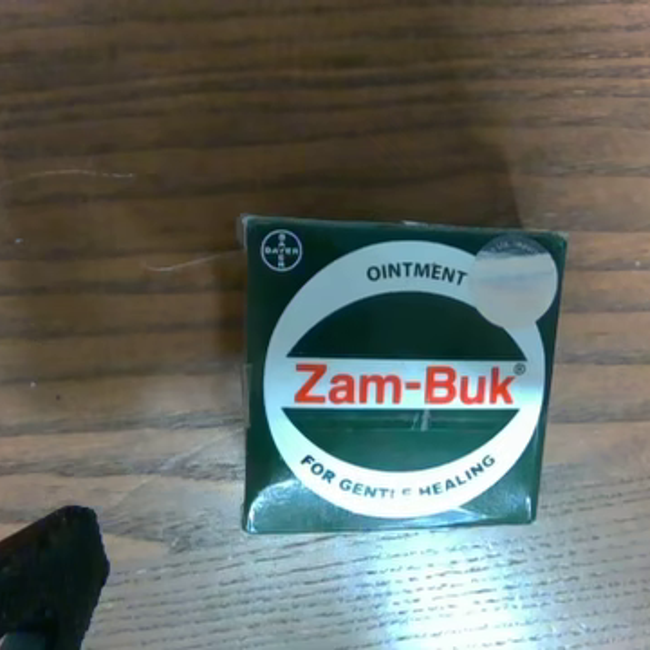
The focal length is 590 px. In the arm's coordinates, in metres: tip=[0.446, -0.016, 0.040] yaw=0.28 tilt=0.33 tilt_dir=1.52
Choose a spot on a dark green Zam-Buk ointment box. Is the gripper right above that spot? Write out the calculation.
Dark green Zam-Buk ointment box: pixel (401, 376)
Where the gripper would land: (352, 483)
Gap right in the image ≈ 0.010 m
Gap up in the image ≈ 0.022 m
Image right, in the arm's axes = (cos(yaw), sin(yaw)) = (cos(0.28), sin(0.28)) = (0.961, 0.276)
Image up, in the arm's axes = (-sin(yaw), cos(yaw)) = (-0.276, 0.961)
Move = gap right × image right + gap up × image up = 0.010 × (0.961, 0.276) + 0.022 × (-0.276, 0.961) = (0.004, 0.024) m
Target = tip + move = (0.446, -0.016) + (0.004, 0.024) = (0.450, 0.008) m
Length of the move = √(0.004² + 0.024²) = 0.024 m
Lined up (within 0.02 m)? 0.024 ≥ 0.02, so no
